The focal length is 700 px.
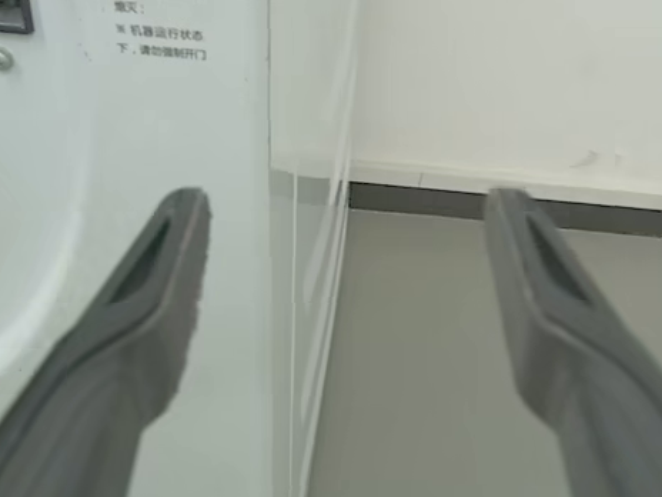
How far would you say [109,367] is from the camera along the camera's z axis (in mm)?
82

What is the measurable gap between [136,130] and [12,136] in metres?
0.066

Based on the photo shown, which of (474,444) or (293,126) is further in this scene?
(474,444)

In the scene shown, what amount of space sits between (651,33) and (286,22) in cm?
68.4

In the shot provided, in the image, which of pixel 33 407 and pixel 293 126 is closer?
pixel 33 407

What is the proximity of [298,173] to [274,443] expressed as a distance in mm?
133

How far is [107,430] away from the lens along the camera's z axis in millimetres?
78

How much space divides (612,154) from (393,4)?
0.339 meters

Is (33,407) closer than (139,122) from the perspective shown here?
Yes

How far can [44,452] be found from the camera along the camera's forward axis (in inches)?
2.84

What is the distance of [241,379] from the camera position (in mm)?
316

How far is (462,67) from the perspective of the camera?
2.765ft

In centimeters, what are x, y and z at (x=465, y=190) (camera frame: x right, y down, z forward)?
(17.9, -7.8, 93.7)

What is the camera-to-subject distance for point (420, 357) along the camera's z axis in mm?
772

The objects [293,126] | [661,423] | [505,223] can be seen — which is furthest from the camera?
[293,126]

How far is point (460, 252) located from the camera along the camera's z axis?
3.009 ft

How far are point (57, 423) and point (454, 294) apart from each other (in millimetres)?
795

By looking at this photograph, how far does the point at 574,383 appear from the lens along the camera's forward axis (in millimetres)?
82

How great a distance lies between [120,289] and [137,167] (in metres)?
0.168

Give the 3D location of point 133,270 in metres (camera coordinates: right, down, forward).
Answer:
(-0.027, 0.003, 0.095)

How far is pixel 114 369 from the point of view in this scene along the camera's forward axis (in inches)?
3.25

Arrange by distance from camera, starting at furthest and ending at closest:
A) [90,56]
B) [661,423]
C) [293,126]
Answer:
[293,126] > [90,56] > [661,423]

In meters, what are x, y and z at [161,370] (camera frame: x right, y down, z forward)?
(-0.021, 0.015, 0.091)
